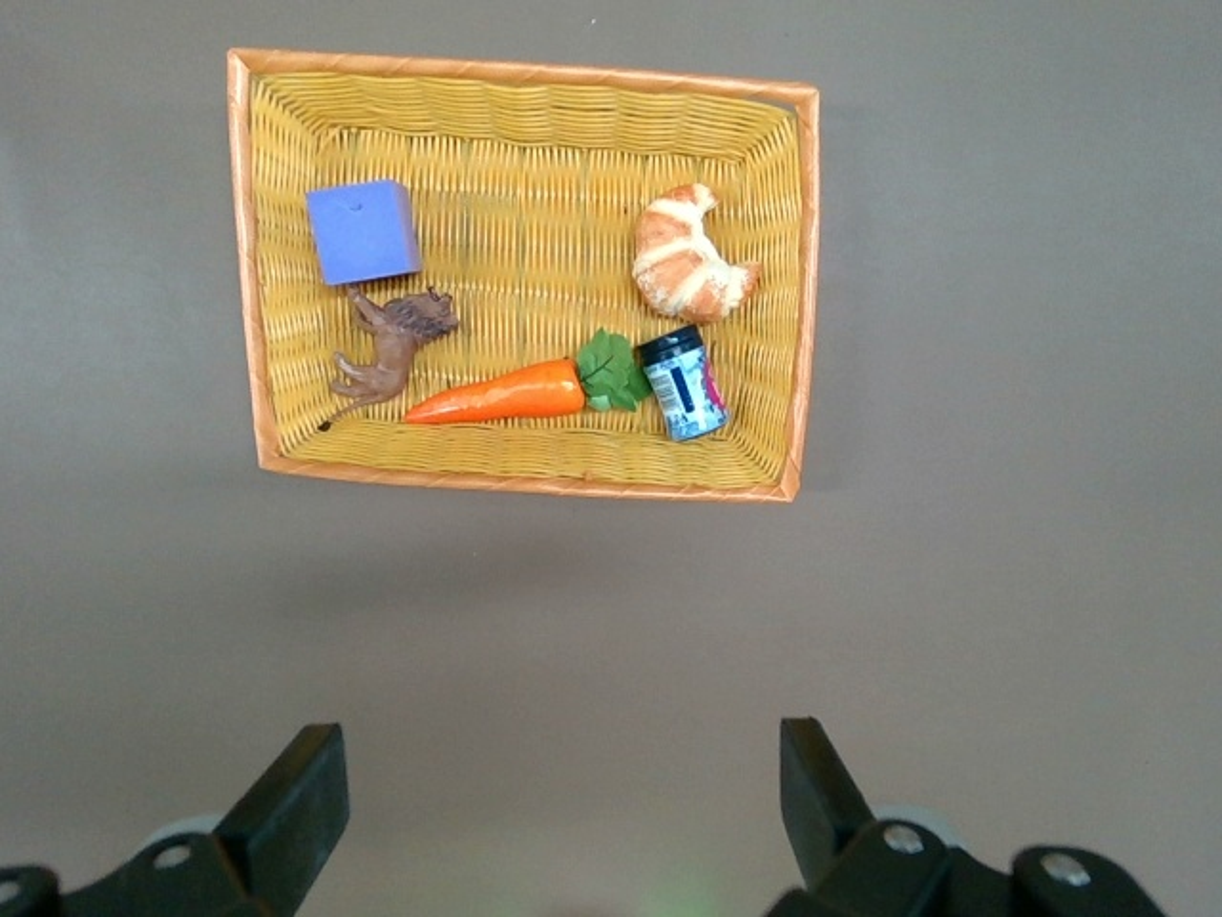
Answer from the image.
### With columns numbered from the left edge, is the column shift that would bring the purple block near 363,232 to the centre negative or positive?
[A] negative
[B] positive
B

### Should a planner that only sees the right half of the picture be able to grasp the brown toy animal near 392,339?
[A] no
[B] yes
A

### If each half of the frame held a separate inventory, which half's inventory, left or right, would be missing the brown toy animal near 392,339?
[A] right
[B] left
A

### If I'm setting the yellow basket near 774,249 down, will it need more room than the small jar near 682,381?
[A] yes
[B] no
A

### If a cursor that belongs on the croissant near 692,255 sat on the purple block near 363,232 instead, which way would it be off, right or left?
[A] right
[B] left
B

